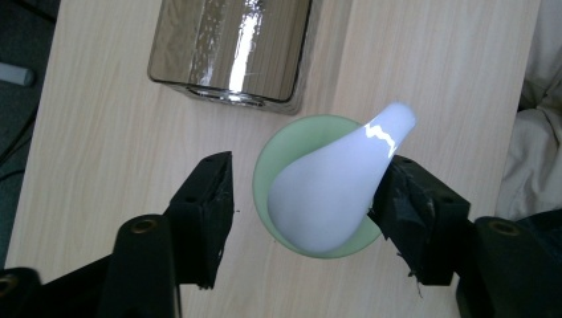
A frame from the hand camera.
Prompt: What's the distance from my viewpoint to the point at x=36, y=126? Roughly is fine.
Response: 0.41m

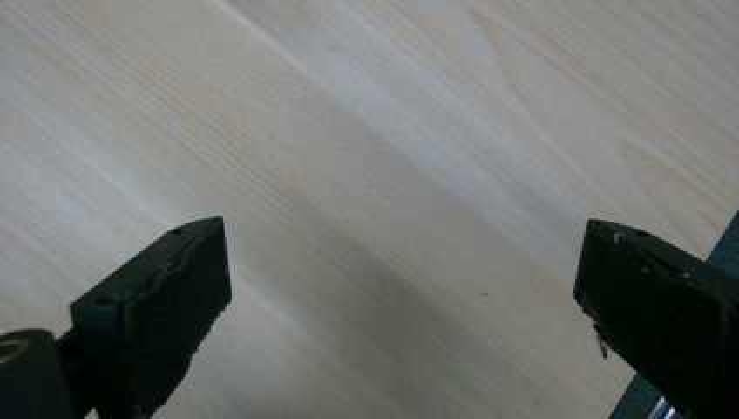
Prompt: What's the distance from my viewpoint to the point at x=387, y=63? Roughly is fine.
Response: 0.15m

